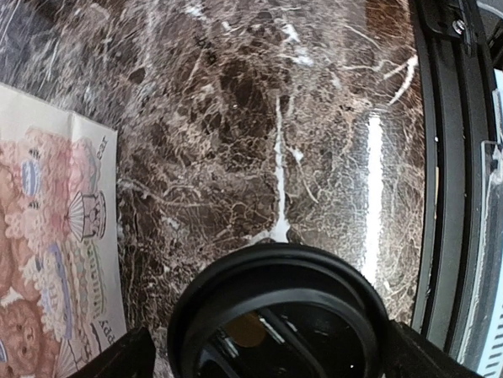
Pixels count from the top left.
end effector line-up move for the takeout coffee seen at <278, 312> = 0.003 meters right, 0.014 meters up.
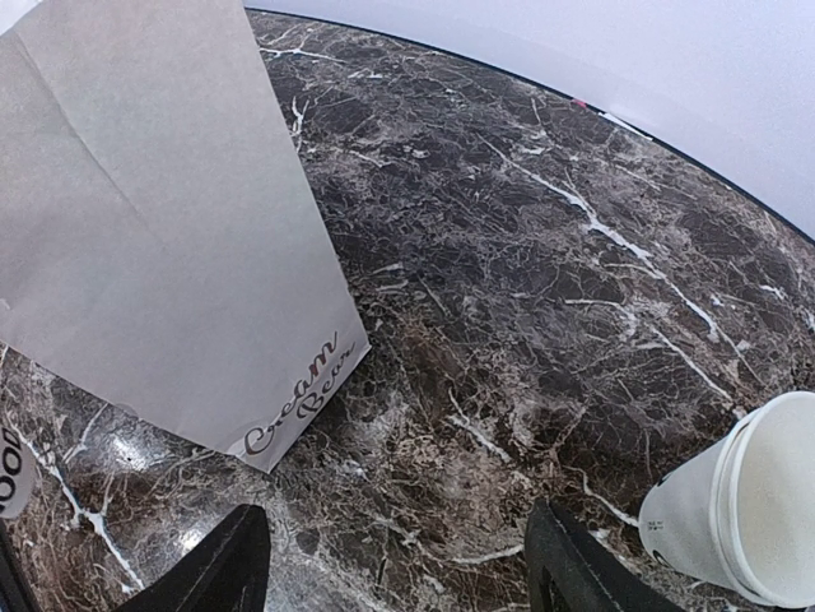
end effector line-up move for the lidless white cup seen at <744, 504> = 0.126 meters right, 0.025 meters down.
